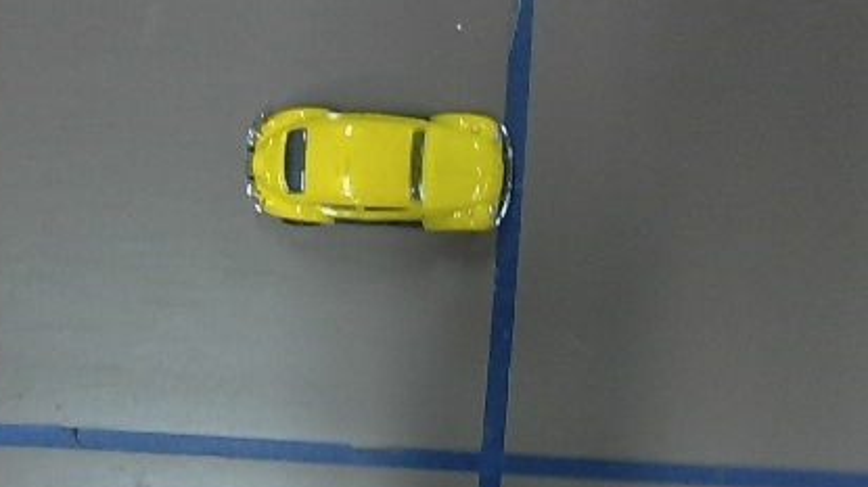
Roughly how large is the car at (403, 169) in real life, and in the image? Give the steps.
Physical span: about 11.0 cm
Opposite edges: (248, 163), (509, 174)
Span in the image = sqrt((509 - 248)^2 + (174 - 163)^2) = 261 px
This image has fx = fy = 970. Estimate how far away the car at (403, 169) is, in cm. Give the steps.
Distance = focal length * physical span / span in the image = 970 * 11.0 / 261 = 40.9 cm
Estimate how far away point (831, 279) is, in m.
0.42
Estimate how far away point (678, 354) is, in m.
0.43
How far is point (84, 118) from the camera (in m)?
0.42
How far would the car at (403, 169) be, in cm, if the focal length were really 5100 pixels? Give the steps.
Distance = focal length * physical span / span in the image = 5100 * 11.0 / 261 = 214.9 cm
